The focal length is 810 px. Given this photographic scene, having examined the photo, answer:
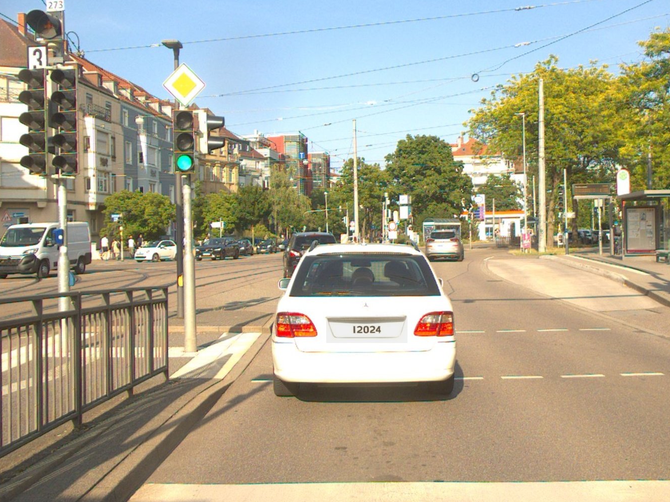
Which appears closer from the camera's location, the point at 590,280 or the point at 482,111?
the point at 590,280

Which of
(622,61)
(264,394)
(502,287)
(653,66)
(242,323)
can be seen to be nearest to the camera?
(264,394)

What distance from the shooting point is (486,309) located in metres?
16.6

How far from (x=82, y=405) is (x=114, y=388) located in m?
2.00

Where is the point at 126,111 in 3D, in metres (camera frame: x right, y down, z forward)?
(-20.53, -13.12, 80.74)

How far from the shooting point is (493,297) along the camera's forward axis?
1970 centimetres

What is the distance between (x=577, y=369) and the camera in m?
9.36

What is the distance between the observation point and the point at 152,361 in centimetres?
811

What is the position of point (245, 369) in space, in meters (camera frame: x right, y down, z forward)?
(-1.07, 1.36, 9.81)

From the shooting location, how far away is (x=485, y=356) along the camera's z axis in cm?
1054

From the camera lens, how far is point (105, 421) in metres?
6.31

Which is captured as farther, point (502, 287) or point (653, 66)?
point (653, 66)

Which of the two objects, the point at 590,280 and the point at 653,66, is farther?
the point at 653,66

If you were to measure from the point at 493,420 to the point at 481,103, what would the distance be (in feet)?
179

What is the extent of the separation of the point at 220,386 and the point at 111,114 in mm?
72502

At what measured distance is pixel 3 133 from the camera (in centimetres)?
6259

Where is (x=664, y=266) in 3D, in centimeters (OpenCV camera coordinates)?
(1093, 48, 2641)

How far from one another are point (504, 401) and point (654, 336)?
542 cm

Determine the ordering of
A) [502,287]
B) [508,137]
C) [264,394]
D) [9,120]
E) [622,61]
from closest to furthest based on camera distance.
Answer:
[264,394]
[502,287]
[622,61]
[508,137]
[9,120]

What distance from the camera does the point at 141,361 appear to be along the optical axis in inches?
304

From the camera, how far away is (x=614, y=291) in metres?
19.5

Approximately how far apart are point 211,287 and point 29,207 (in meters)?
44.5

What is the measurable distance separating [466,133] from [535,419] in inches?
2091
